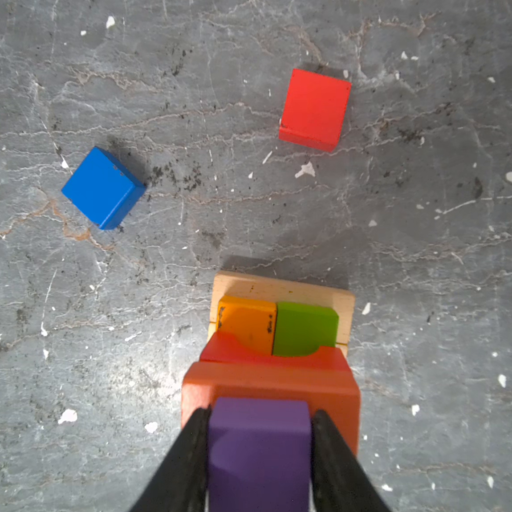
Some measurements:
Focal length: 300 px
If the robot pushed the purple block near <259, 432> sideways toward the blue cube near <105, 191>, would it push to the right or left, as seen by the camera?
left
If an editor dragged the two together until they overlapped, respecting occlusion by depth, which of the red cube near <318, 94> or the purple block near <259, 432> would stay fully visible?
the purple block
If the orange-red block near <327, 389> should be pushed away from the blue cube near <105, 191>, do the fingers go on its right or left side in the camera image?
left
To bring the camera into contact with one of the purple block near <259, 432> or the red cube near <318, 94>, which needs more travel?
the red cube
If you spun the picture half a turn, which of the red cube near <318, 94> or the purple block near <259, 432> would sit lower in the frame?
the red cube
